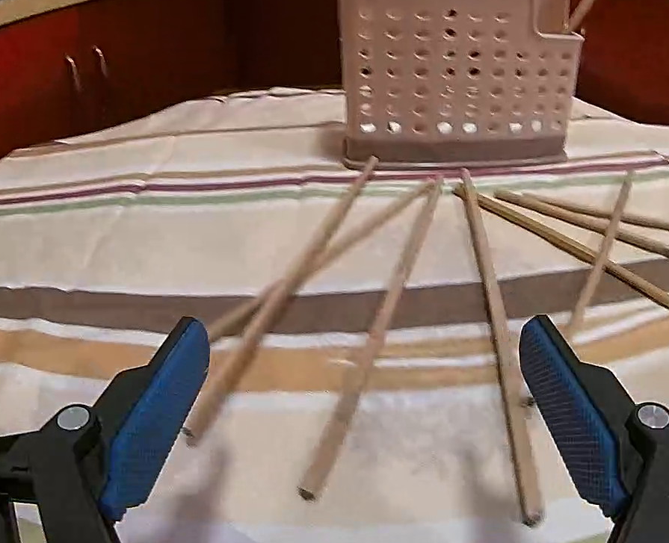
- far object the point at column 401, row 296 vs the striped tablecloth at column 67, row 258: the striped tablecloth at column 67, row 258
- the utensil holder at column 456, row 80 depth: 29.4cm
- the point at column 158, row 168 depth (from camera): 36.7cm
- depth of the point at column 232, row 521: 14.1cm
